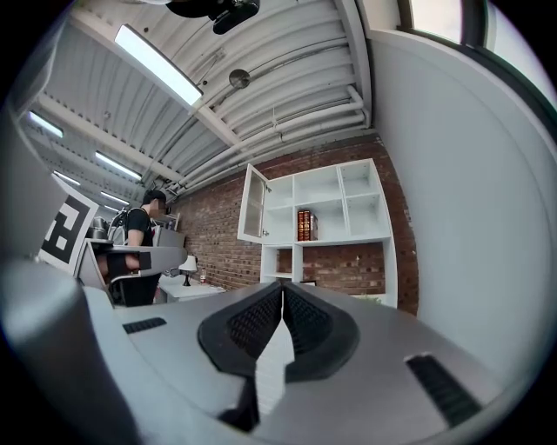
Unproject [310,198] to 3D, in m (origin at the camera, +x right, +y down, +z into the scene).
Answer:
(0.296, -0.219, 1.312)

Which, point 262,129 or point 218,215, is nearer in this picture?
point 262,129

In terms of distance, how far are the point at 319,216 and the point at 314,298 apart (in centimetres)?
119.0

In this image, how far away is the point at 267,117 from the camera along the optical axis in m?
1.56

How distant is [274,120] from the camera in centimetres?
130.6

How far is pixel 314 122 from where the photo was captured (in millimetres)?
1284

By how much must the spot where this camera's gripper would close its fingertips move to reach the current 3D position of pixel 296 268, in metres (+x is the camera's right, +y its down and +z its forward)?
(0.126, 0.323, 0.885)

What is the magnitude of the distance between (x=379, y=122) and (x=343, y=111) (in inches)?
19.31

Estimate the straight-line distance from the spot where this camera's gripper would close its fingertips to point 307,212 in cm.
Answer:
102.9

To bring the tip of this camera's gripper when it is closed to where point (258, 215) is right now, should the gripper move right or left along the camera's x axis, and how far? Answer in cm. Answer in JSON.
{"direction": "left", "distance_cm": 18.2}

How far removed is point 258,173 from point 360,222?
1006 mm

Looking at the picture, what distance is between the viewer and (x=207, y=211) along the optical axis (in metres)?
2.26

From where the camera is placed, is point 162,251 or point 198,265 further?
point 198,265

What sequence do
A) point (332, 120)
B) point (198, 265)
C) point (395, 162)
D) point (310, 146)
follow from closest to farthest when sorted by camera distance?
point (395, 162), point (332, 120), point (310, 146), point (198, 265)

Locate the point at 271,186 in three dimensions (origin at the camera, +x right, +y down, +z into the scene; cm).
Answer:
(-10.3, -34.7, 133.0)

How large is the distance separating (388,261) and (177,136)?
3.25 metres

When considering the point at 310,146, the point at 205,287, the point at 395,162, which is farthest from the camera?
the point at 310,146

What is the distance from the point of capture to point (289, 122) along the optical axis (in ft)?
4.13

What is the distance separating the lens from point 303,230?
107.2 centimetres

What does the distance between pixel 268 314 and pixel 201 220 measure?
2653mm

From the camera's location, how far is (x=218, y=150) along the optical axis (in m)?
2.14

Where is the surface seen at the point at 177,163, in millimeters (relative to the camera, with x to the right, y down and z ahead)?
(-2316, -1266, 2386)

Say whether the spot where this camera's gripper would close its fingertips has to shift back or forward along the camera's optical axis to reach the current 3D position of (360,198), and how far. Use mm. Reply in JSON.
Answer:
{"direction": "forward", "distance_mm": 797}

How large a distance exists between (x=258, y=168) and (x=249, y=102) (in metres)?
0.93

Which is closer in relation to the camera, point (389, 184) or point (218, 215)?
point (389, 184)

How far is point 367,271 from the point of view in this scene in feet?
3.09

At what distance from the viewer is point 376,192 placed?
82.5cm
